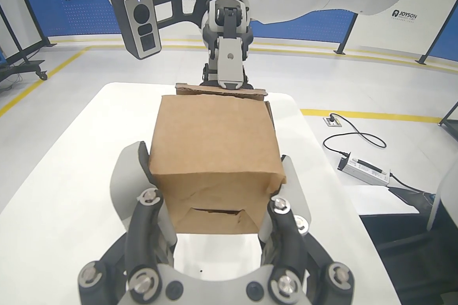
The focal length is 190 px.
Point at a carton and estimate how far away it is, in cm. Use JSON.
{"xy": [216, 147], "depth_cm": 10.9}
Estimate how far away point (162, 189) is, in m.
0.103
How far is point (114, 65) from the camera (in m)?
2.168
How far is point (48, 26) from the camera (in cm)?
249.8
